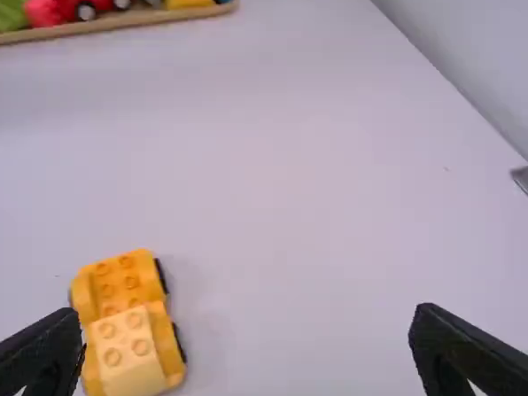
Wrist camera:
How far ahead along the tool axis is the pale yellow block at (131,373) from the TCP? Tell me briefly.

Roughly 6.1 cm.

Would you say the pale yellow block at (131,373) is left or right of the gripper? Tell me briefly.

Left, I think.

From the wrist camera's point of view, how high or low is the pale yellow block at (131,373) relative to the gripper's aim? Answer in a sentence.

Shift 10.0 cm down to line up.

